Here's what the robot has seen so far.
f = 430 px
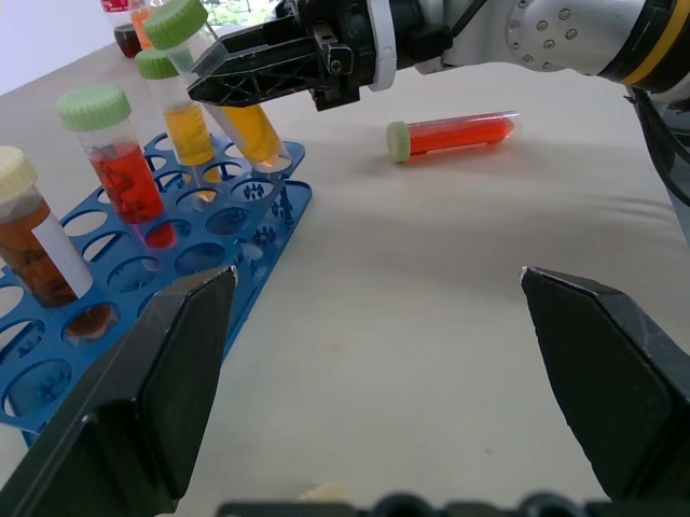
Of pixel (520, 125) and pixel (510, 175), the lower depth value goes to pixel (510, 175).
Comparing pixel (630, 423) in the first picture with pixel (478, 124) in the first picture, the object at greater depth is pixel (478, 124) in the first picture.
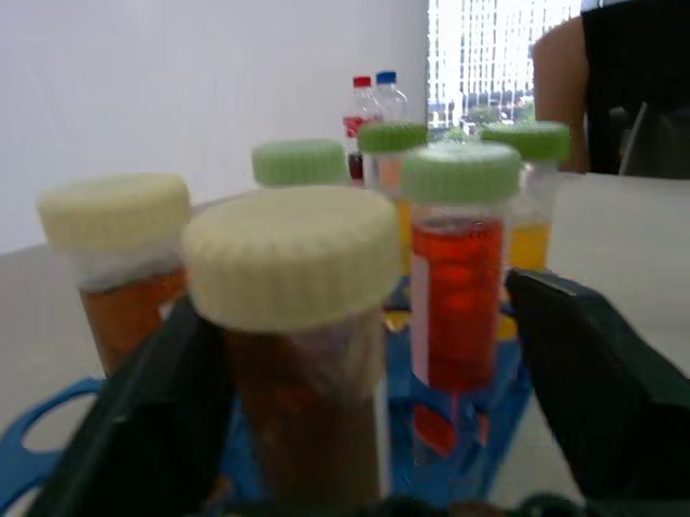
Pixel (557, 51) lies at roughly 80 cm from the camera.
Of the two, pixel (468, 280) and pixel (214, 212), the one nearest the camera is pixel (214, 212).
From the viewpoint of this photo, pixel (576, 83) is 80 cm away.
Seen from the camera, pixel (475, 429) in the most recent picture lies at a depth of 15 cm.
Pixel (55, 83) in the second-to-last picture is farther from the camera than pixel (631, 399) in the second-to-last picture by 58 cm.
